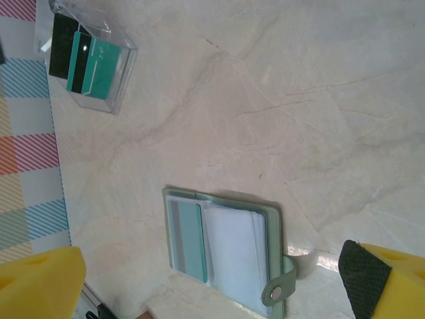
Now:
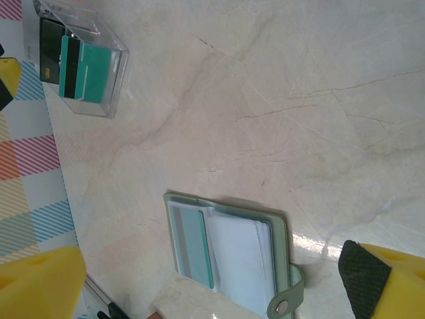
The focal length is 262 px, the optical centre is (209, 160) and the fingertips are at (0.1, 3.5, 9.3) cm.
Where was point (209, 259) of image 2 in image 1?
[204, 253]
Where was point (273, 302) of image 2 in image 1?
[268, 287]
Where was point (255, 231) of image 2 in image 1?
[251, 222]
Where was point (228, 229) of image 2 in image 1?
[224, 221]
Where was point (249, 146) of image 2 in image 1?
[248, 140]
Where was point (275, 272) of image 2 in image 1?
[268, 262]
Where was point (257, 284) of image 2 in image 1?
[250, 276]
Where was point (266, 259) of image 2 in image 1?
[260, 250]
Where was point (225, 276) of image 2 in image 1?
[219, 269]
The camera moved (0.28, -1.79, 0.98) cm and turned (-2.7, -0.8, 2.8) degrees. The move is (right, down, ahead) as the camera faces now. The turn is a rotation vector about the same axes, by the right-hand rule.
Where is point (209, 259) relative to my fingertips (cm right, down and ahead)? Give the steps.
Same point in image 1: (204, 253)
Lens distortion: small
With the camera's turn undone = (204, 253) rotated by (2.7, 0.8, -2.8) degrees = (212, 239)
Disparity in y = 239 - 259 = -20 px
Pixels from centre = 239 - 160 = 79 px
Depth = (focal length · move down - pixels from centre · move ahead) / disparity = (262 · (-1.79) - 79 · 0.98) / (-20) = (-468.98 - 77.42) / (-20) = -546.4 / (-20) = 27.3 cm
Right of the camera = (x - centre x) · depth / focal length = (209 - 209) · 27.3 / 262 = 0.0 cm
Down from the camera = (y - centre y) · depth / focal length = (259 - 160) · 27.3 / 262 = 10.3 cm
From the fingertips = (right, down, depth) - fingertips = (0.0, 10.3, 27.3) - (0.1, 3.5, 9.3) = (-0.1, 6.8, 18.0) cm
If I closed now, would that point be between the fingertips? no
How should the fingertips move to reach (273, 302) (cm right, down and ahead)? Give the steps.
Same point in image 1: (268, 287)
Lens distortion: small
With the camera's turn undone = (268, 287) rotated by (2.7, 0.8, -2.8) degrees = (276, 269)
Disparity in y = 269 - 302 = -33 px
Pixels from centre = 269 - 160 = 109 px
Depth = (focal length · move down - pixels from centre · move ahead) / disparity = (262 · (-1.79) - 109 · 0.98) / (-33) = (-468.98 - 106.82) / (-33) = -575.8 / (-33) = 17.4 cm
Right of the camera ≈ 4.4 cm
Down from the camera ≈ 9.5 cm
From the fingertips = (right, down, depth) - fingertips = (4.4, 9.5, 17.4) - (0.1, 3.5, 9.3) = (4.3, 6.0, 8.1) cm
If I closed now, would that point be between the fingertips? no
